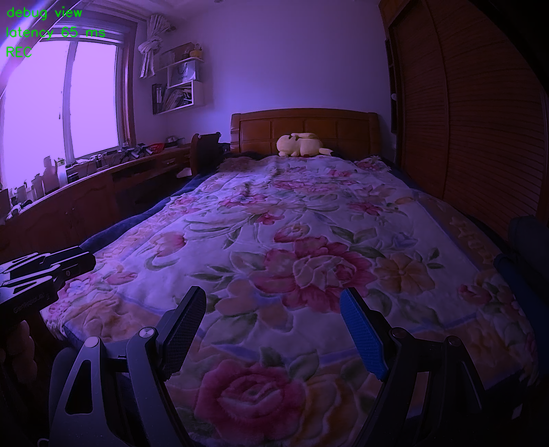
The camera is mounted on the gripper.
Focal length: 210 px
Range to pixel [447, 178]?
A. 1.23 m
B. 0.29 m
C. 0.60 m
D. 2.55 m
C
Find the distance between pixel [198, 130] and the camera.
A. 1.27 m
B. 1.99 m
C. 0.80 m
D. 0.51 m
B
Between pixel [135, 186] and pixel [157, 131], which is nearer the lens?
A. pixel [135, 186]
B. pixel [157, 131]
A
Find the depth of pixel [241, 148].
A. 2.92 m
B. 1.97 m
B
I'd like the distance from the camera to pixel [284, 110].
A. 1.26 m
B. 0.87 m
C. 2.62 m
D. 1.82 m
D
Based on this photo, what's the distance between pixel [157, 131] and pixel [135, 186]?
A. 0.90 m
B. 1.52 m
A
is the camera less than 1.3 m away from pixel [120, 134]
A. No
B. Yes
A
